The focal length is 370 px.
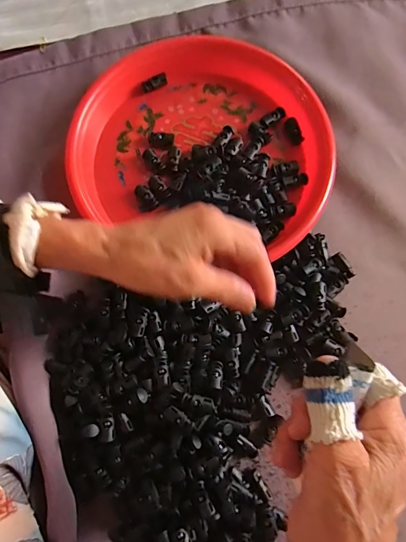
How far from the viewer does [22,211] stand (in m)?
0.24

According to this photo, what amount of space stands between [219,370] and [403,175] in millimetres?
279

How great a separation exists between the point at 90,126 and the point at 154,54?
0.10 meters

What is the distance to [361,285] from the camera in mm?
371

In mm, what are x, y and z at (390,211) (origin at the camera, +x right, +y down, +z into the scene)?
(189, -59, 394)

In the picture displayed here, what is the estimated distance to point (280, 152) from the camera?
0.41 meters

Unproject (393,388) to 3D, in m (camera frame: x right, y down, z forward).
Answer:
(0.106, 0.066, 0.208)

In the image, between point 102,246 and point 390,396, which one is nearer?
point 390,396

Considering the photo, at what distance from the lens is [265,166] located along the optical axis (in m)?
0.39

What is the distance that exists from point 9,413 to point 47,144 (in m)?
0.28

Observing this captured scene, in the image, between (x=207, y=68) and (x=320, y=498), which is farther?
(x=207, y=68)

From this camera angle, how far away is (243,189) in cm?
38.1

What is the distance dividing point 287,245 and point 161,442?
208 millimetres

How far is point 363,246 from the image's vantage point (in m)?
0.38

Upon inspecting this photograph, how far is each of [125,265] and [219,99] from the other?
269 mm

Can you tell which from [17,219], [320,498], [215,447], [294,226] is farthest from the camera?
[294,226]

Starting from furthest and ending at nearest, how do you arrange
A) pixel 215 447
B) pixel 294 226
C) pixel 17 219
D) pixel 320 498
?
pixel 294 226, pixel 215 447, pixel 17 219, pixel 320 498

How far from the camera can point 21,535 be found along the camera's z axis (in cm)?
25.6

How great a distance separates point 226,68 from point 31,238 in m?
0.29

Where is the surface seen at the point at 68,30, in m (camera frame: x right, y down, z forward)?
(-0.154, -0.273, 0.442)

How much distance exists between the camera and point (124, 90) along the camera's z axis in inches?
16.19

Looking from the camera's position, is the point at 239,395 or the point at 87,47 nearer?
the point at 239,395

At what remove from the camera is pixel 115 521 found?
304mm
